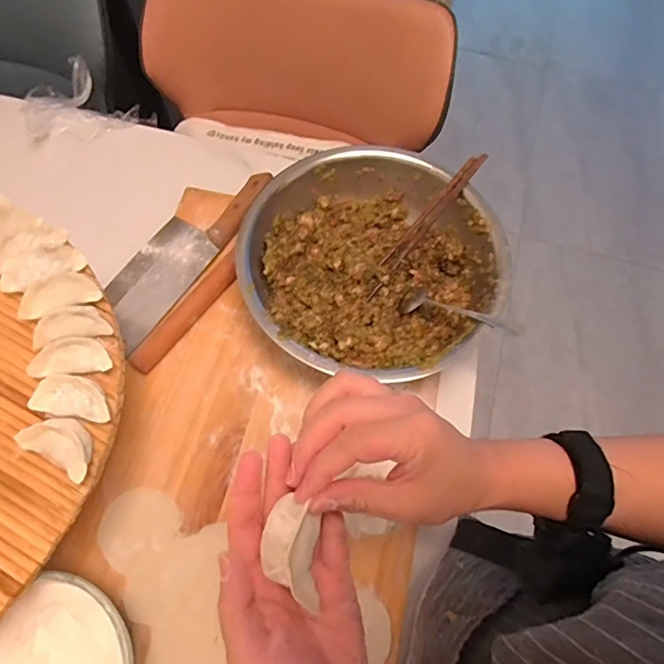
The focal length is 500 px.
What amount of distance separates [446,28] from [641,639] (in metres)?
0.70

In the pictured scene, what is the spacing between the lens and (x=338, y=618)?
0.28 meters

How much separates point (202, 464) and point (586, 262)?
1.38 m

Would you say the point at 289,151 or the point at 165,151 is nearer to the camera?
the point at 165,151

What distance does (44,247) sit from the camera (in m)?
0.46

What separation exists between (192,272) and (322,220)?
0.17 m

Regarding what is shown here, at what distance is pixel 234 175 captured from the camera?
28.74 inches

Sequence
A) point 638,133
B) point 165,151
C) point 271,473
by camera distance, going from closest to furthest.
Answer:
point 271,473 < point 165,151 < point 638,133

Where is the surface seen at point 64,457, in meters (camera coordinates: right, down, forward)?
(-0.212, 0.099, 0.395)

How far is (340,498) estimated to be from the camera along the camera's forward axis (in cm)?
27.7

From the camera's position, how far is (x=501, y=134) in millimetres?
1649

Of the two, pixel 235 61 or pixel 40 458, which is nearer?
pixel 40 458

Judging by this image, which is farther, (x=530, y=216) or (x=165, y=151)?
(x=530, y=216)

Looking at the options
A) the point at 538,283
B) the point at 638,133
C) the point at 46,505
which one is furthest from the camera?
the point at 638,133

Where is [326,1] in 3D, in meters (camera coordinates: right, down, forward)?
(-0.008, -0.441, 0.666)

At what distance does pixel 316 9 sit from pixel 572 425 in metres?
1.17

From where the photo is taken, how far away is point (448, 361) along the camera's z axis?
1.649ft

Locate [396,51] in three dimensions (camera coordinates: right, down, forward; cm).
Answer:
(8.9, -38.7, 68.6)

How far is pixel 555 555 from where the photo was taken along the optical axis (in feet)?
1.03

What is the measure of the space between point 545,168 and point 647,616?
5.353ft

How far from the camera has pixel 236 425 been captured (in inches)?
21.62

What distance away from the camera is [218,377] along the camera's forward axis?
56.6 cm

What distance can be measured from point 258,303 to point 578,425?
113.1 cm
